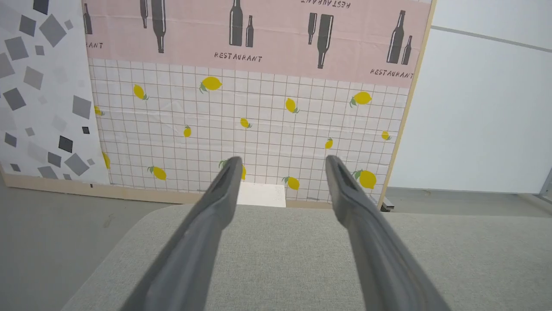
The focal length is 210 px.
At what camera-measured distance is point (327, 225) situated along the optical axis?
0.402 metres

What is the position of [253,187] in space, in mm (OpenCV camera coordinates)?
(-93, 179, 931)

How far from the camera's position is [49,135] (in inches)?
34.67

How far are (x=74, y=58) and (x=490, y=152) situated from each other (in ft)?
6.676

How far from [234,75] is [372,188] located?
77.9 centimetres

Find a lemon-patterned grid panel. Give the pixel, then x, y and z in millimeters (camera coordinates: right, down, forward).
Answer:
(258,112), at (-63, -139, 863)

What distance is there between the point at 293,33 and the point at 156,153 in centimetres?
74.2

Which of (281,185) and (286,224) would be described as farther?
(281,185)

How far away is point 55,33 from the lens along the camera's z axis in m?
0.746

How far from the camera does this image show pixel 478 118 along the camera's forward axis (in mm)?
1067

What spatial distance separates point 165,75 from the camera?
81.1 cm

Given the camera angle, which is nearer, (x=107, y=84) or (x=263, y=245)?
(x=263, y=245)

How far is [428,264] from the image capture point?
31.7 centimetres

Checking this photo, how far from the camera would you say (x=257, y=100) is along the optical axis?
84.7 cm

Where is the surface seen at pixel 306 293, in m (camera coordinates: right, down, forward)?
(0.040, 0.184, 0.260)

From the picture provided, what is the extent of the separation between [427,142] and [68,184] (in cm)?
180.2

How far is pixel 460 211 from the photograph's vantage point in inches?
42.85

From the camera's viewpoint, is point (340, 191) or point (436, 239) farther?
point (436, 239)
